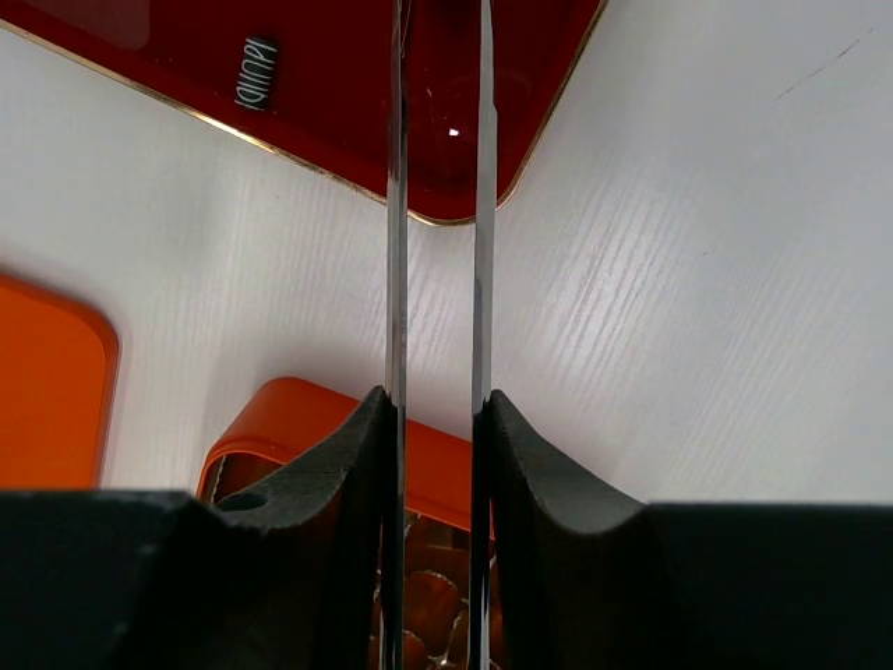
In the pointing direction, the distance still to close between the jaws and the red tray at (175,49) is 14.0 centimetres.
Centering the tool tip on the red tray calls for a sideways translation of 10.6 centimetres left.
